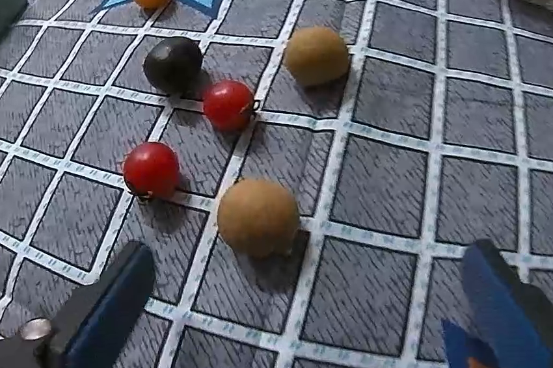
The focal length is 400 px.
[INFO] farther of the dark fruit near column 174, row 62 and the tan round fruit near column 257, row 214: the dark fruit
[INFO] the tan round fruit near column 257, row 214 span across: 0.027 metres
